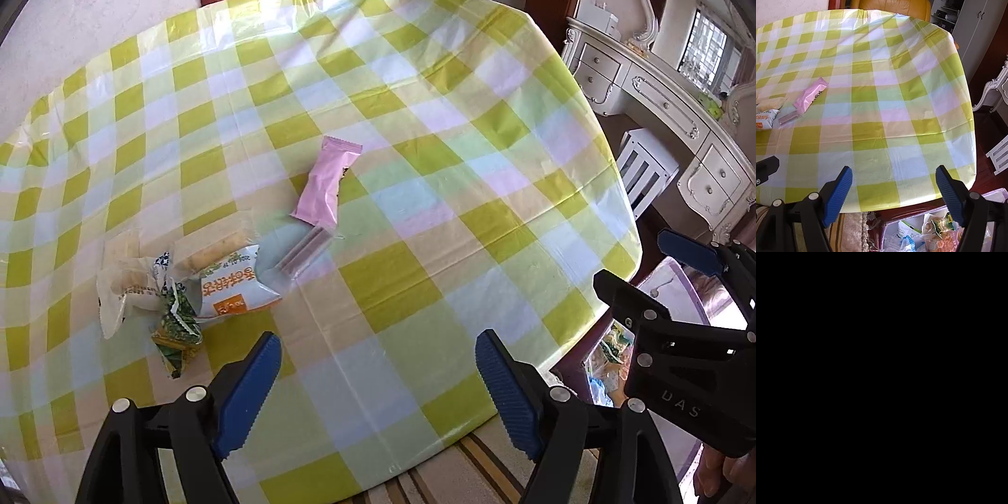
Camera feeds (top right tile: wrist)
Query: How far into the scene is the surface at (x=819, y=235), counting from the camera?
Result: Roughly 4.3 cm from the viewpoint.
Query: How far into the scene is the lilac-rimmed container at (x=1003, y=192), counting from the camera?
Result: Roughly 20.6 cm from the viewpoint.
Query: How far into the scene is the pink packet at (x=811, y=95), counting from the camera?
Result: Roughly 25.5 cm from the viewpoint.
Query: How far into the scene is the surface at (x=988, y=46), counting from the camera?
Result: Roughly 109.3 cm from the viewpoint.
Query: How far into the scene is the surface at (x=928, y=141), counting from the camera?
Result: Roughly 24.2 cm from the viewpoint.
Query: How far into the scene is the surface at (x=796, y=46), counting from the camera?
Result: Roughly 39.6 cm from the viewpoint.
